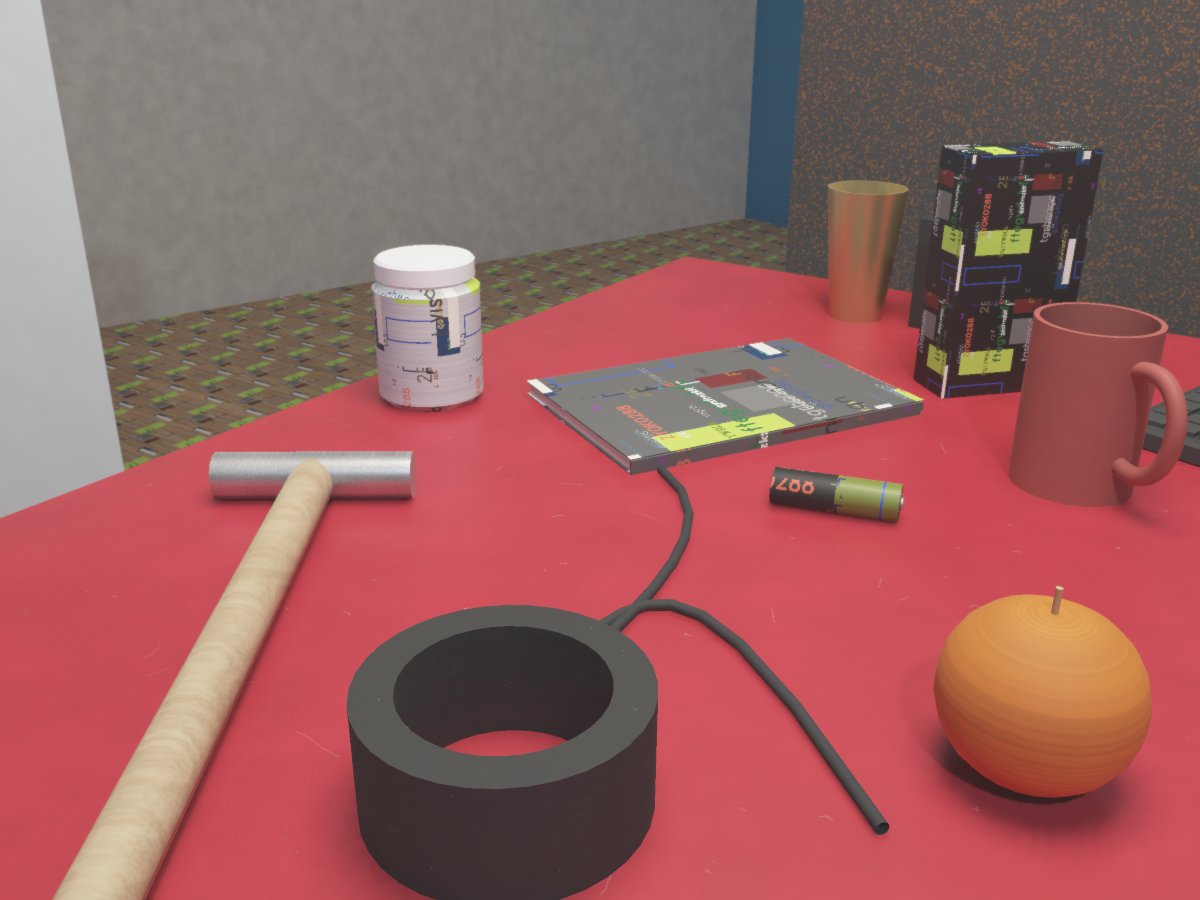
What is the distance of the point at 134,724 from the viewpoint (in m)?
0.444

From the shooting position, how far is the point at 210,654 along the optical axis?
0.445 m

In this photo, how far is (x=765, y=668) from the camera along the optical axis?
473 mm

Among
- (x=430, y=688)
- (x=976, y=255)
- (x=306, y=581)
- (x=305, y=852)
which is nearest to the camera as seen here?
(x=305, y=852)

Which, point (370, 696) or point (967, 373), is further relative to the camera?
point (967, 373)

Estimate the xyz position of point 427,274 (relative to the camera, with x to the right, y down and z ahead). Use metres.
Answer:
(-0.110, -0.112, 0.717)

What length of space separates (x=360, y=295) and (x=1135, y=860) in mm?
3880

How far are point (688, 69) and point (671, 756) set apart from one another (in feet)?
15.656

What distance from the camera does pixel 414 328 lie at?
0.728 meters

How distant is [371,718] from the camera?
37.1 cm

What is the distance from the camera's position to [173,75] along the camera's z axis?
356.7 centimetres

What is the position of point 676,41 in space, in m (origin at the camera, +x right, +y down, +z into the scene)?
(0.325, -1.734, 4.761)

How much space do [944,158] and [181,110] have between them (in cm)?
339.1

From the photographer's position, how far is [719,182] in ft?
16.965

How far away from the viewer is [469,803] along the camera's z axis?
13.46 inches

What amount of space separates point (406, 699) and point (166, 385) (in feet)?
9.889

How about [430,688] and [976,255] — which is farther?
[976,255]
